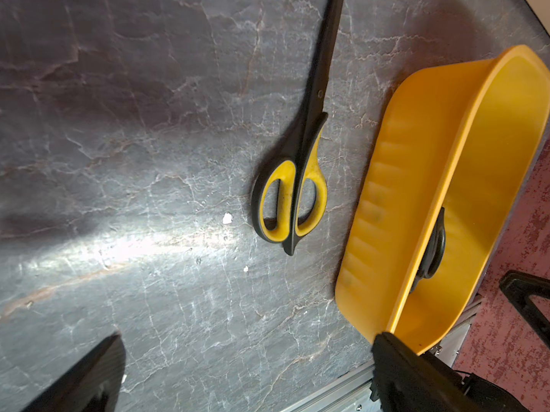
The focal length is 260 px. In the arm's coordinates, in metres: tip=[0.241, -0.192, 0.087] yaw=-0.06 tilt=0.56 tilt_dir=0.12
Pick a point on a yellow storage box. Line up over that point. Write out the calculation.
Yellow storage box: pixel (467, 113)
Going straight down, the gripper lands at: (182, 248)
Error right in the image ≈ 0.158 m
Error up in the image ≈ 0.070 m
Image right, in the arm's axes = (cos(yaw), sin(yaw)) = (cos(-0.06), sin(-0.06)) = (0.998, -0.060)
Image up, in the arm's axes = (-sin(yaw), cos(yaw)) = (0.060, 0.998)
Move = error right × image right + error up × image up = 0.158 × (0.998, -0.060) + 0.070 × (0.060, 0.998) = (0.162, 0.060) m
Goal = tip + move = (0.241, -0.192) + (0.162, 0.060) = (0.403, -0.132) m
Distance to move = √(0.162² + 0.060²) = 0.173 m
Lined up to begin with (within 0.02 m)? 0.173 ≥ 0.02, so no
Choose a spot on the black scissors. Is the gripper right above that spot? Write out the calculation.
Black scissors: pixel (293, 167)
Going straight down, the gripper lands at: (182, 248)
Error right in the image ≈ 0.074 m
Error up in the image ≈ 0.038 m
Image right, in the arm's axes = (cos(yaw), sin(yaw)) = (cos(-0.06), sin(-0.06)) = (0.998, -0.060)
Image up, in the arm's axes = (-sin(yaw), cos(yaw)) = (0.060, 0.998)
Move = error right × image right + error up × image up = 0.074 × (0.998, -0.060) + 0.038 × (0.060, 0.998) = (0.076, 0.033) m
Goal = tip + move = (0.241, -0.192) + (0.076, 0.033) = (0.317, -0.159) m
Distance to move = √(0.076² + 0.033²) = 0.083 m
Lined up (within 0.02 m)? 0.083 ≥ 0.02, so no
